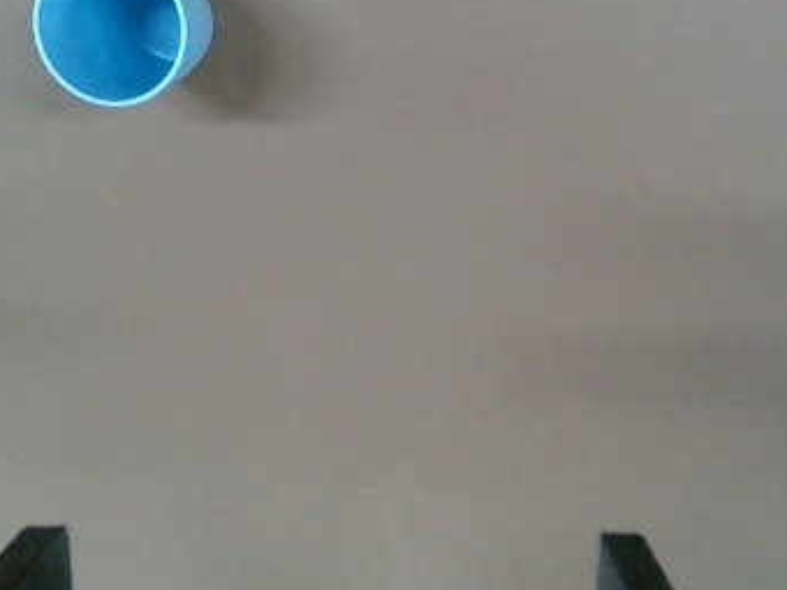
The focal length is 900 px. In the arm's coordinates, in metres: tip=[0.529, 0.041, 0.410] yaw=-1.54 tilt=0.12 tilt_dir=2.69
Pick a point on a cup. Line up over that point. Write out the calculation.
Cup: pixel (121, 17)
Spot straight below the gripper: (415, 174)
Error right in the picture: about -0.175 m
Error up in the picture: about 0.099 m
Picture right, in the arm's axes = (cos(yaw), sin(yaw)) = (cos(-1.54), sin(-1.54)) = (0.031, -1.000)
Picture up, in the arm's axes = (-sin(yaw), cos(yaw)) = (1.000, 0.031)
Move = error right * picture right + error up * picture up = -0.175 * (0.031, -1.000) + 0.099 * (1.000, 0.031) = (0.094, 0.178) m
New position = tip + move = (0.529, 0.041) + (0.094, 0.178) = (0.623, 0.219) m
Distance to move = sqrt(0.094^2 + 0.178^2) = 0.201 m
Lined up already (within 0.02 m)? 0.201 >= 0.02, so no
